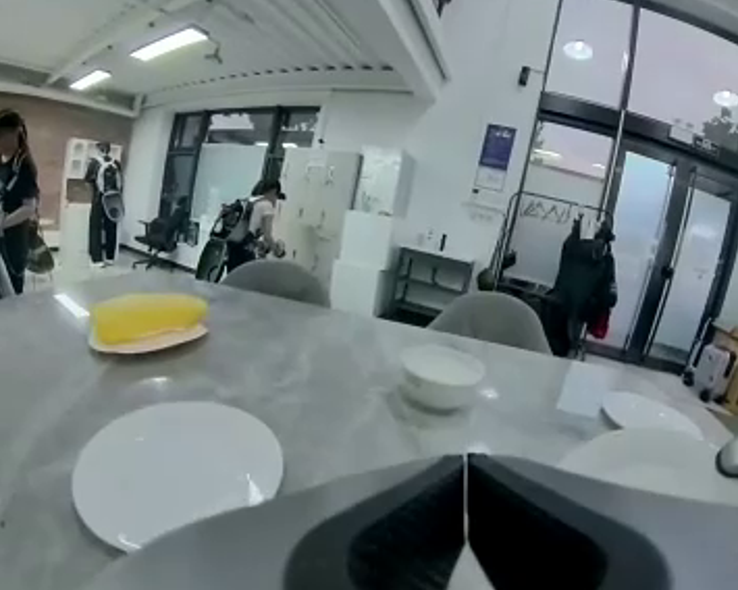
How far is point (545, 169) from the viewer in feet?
9.169

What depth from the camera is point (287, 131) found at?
4058 millimetres

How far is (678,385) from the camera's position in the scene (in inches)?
83.51

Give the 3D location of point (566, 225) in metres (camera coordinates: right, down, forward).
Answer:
(1.926, -0.729, 2.667)

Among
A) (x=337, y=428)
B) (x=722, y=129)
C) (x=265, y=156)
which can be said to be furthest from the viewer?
(x=265, y=156)

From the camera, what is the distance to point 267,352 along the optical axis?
429 mm

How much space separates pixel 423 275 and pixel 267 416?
2959 millimetres

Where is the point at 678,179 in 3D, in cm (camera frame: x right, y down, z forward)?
(320.1, -132.9, 219.4)

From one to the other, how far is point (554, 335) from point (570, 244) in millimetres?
1210

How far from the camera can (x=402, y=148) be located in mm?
3193

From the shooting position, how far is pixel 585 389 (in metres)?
0.405

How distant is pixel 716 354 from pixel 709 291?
924 millimetres

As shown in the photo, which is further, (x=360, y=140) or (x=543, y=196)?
(x=360, y=140)

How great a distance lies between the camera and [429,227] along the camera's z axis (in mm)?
3164

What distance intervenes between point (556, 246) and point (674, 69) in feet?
8.666

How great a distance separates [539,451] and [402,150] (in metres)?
3.046

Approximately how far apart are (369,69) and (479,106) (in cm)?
131.8

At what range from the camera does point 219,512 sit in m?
0.177

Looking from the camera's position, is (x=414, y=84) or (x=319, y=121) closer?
(x=414, y=84)

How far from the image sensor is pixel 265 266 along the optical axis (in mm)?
743

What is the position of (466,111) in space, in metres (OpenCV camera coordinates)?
(0.911, -1.922, 2.869)

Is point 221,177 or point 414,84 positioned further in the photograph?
point 221,177

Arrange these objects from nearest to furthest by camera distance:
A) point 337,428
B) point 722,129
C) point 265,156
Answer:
1. point 337,428
2. point 722,129
3. point 265,156
